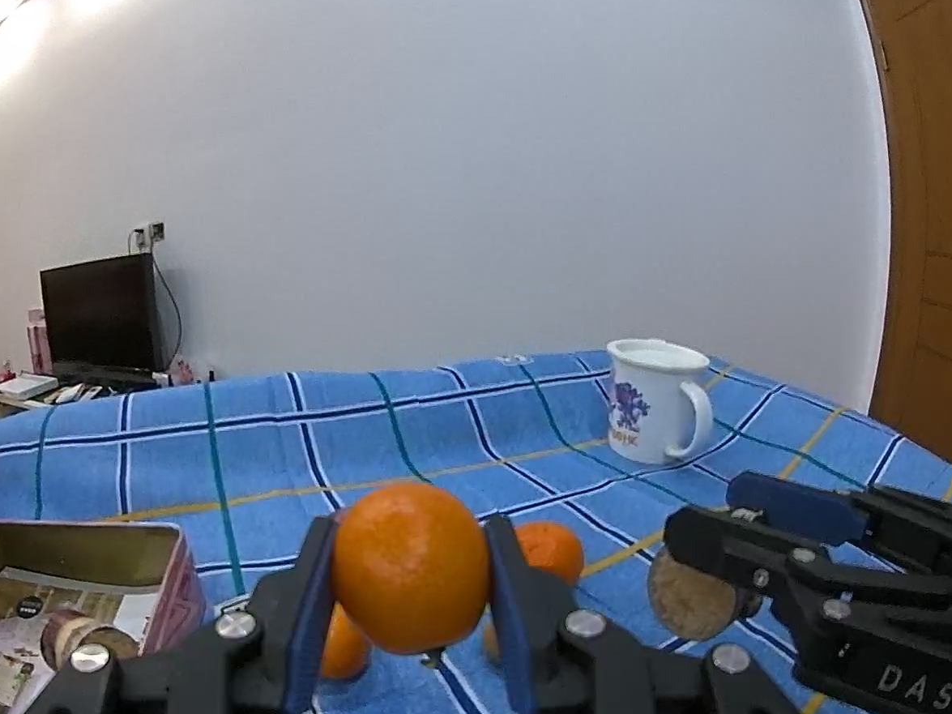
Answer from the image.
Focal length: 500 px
<question>Grasp planning: width of the orange, in cm?</question>
<answer>3.4 cm</answer>
<question>At what distance from the camera does the orange appear, in cm?</question>
<answer>9.6 cm</answer>
